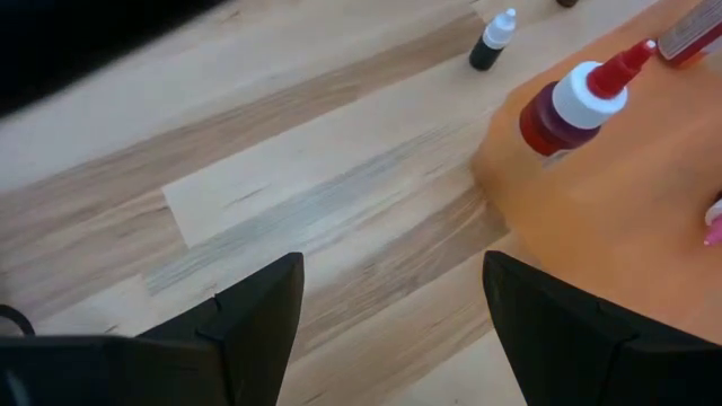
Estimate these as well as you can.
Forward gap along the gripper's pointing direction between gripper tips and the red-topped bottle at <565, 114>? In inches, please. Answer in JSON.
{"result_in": 3.5}
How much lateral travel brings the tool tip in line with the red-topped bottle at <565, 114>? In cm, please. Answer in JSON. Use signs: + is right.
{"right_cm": 9.0}
